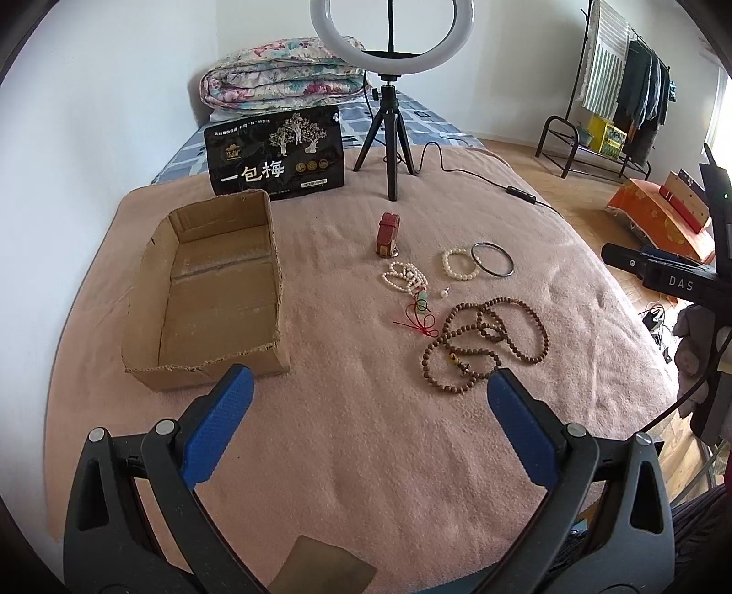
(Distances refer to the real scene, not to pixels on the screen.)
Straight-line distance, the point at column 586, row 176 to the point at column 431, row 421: 2.403 m.
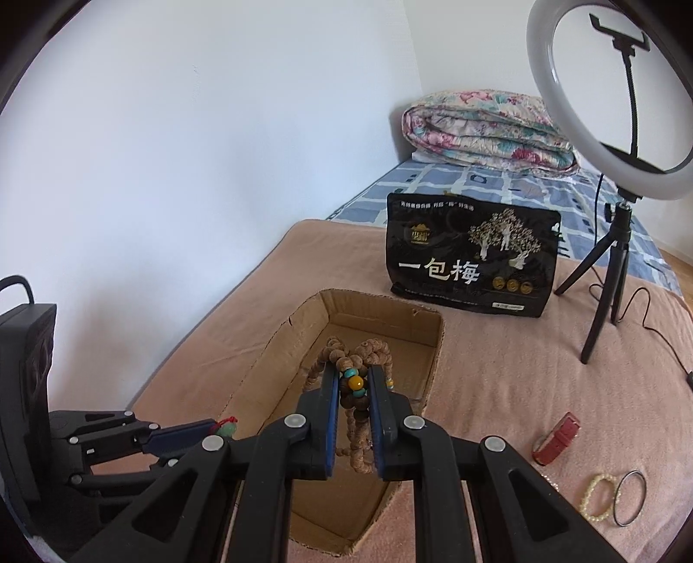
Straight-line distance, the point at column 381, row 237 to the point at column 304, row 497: 0.465 m.
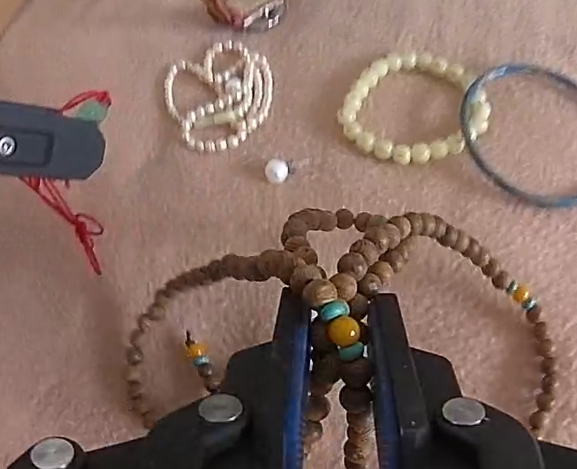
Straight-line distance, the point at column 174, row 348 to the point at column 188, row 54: 0.141 m.
